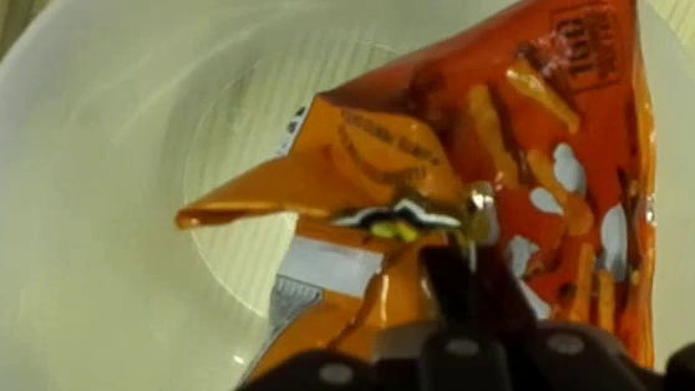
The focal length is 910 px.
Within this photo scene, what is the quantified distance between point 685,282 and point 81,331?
17.2cm

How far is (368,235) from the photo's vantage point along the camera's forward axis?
163 millimetres

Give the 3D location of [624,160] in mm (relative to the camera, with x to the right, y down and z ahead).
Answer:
(50, -6, 167)

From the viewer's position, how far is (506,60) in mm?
172

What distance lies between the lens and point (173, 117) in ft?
0.98

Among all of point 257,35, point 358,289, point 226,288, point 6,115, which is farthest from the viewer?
point 226,288

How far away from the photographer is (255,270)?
1.041ft

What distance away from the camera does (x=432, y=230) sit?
0.534 feet

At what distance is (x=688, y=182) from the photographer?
0.23 metres

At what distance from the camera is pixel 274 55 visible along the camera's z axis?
294mm

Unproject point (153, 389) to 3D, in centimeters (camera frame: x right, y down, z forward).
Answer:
(-6.4, 6.4, 29.5)

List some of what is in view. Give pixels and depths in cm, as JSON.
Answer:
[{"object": "frosted bowl", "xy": [54, 183], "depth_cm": 24.8}]

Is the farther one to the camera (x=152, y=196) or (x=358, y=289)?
(x=152, y=196)

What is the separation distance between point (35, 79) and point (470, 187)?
11.0 cm

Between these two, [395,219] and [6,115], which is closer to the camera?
[395,219]

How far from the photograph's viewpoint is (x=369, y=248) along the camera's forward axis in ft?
0.53

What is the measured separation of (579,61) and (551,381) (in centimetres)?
7.1

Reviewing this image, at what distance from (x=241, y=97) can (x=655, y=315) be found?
0.471 ft
